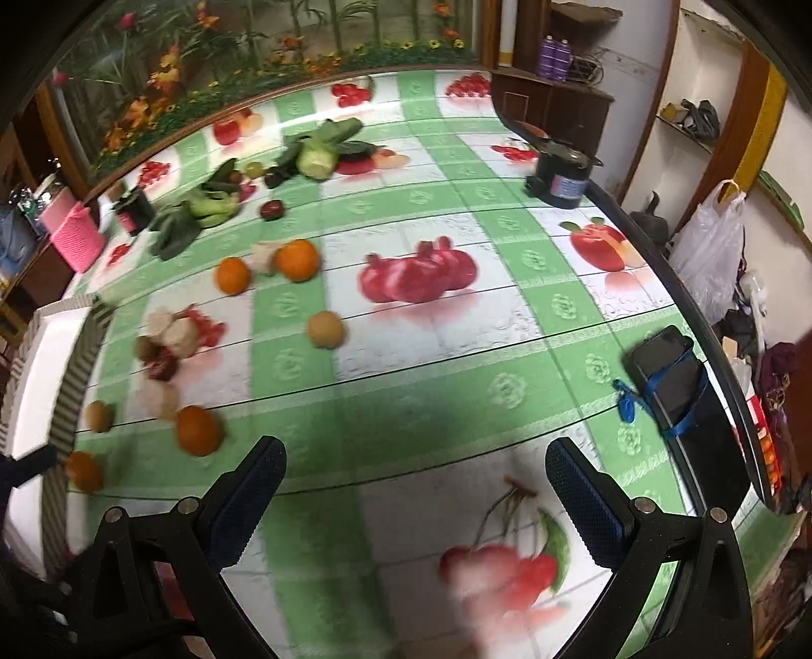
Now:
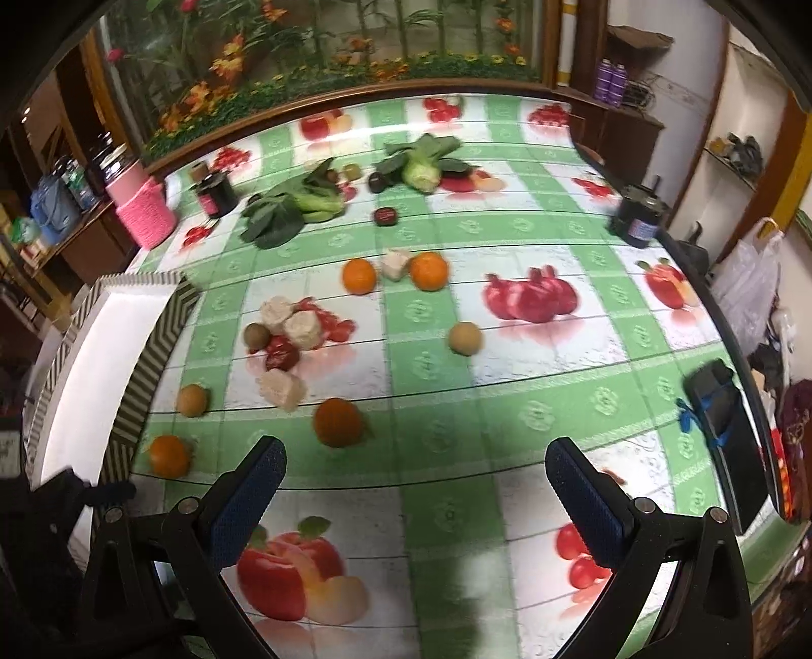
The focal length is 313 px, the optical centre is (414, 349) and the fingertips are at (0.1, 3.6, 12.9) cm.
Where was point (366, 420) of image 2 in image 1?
[225, 427]
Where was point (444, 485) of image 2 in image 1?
[299, 498]
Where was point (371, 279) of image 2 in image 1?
[241, 277]
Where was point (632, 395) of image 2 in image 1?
[547, 380]
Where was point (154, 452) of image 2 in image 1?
[71, 468]
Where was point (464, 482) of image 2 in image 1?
[321, 495]
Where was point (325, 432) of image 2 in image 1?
[185, 441]
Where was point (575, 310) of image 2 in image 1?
[472, 284]
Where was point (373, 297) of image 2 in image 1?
[246, 296]
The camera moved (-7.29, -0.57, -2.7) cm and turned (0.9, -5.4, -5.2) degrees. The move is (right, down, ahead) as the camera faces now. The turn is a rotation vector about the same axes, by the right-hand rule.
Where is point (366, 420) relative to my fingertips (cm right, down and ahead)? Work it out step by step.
Same point in image 1: (225, 427)
Lens distortion: too large to triangulate
Depth by eye ≈ 20.4 cm
Right of the camera ≈ -3.2 cm
Down from the camera ≈ 4.8 cm
Offset = (right, down, depth) - fingertips = (-3.2, 4.8, 20.4) - (0.1, 3.6, 12.9) = (-3.3, 1.2, 7.5) cm
Between the fingers? no
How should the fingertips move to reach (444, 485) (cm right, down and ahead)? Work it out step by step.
Same point in image 1: (299, 498)
Lens distortion: too large to triangulate
Depth by eye ≈ 17.8 cm
Right of the camera ≈ 1.8 cm
Down from the camera ≈ 8.3 cm
Offset = (right, down, depth) - fingertips = (1.8, 8.3, 17.8) - (0.1, 3.6, 12.9) = (1.7, 4.7, 4.9) cm
Between the fingers? no
